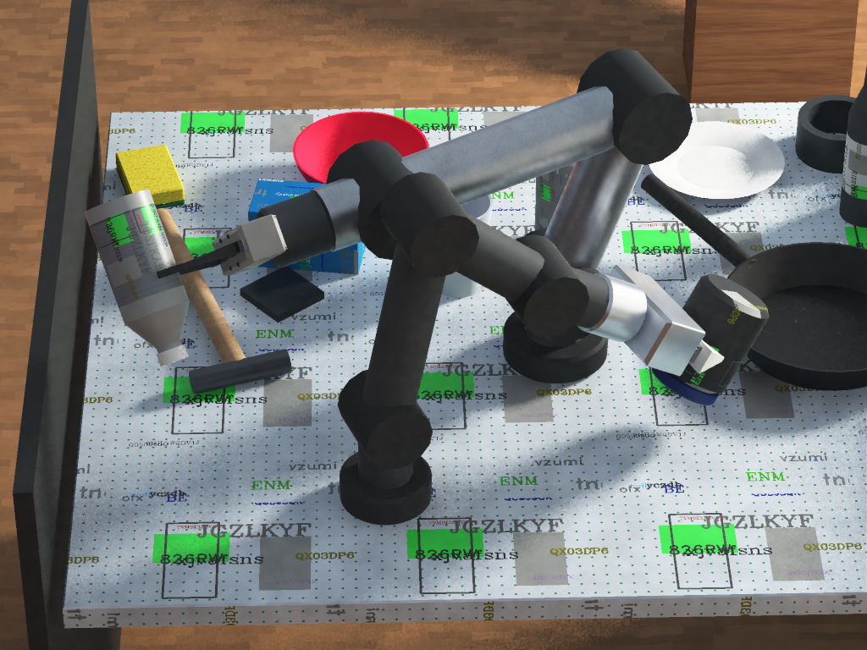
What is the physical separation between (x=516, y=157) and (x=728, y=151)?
0.603 metres

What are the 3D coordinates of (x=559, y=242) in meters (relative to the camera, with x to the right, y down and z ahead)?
(0.136, -0.089, 3.440)

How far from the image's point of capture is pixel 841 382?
3476 millimetres

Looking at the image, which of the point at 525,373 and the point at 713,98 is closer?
the point at 525,373

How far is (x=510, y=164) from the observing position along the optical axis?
10.895 feet

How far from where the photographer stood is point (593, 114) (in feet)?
10.977

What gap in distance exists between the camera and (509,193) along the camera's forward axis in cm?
379.5

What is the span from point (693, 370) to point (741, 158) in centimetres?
53.9

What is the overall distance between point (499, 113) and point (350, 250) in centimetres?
37.8

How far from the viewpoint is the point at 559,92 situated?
5200 mm

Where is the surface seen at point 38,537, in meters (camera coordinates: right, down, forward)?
(-0.391, 0.210, 3.156)

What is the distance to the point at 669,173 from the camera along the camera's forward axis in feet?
12.494

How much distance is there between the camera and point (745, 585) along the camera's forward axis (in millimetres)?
3246

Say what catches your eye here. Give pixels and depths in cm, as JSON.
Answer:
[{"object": "sponge", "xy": [151, 174], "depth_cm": 378.1}]

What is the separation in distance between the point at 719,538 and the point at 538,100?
6.472 ft

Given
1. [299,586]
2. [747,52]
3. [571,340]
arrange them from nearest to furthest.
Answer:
[299,586], [571,340], [747,52]

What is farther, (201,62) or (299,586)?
(201,62)

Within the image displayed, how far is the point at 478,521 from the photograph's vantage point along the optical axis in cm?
332.4
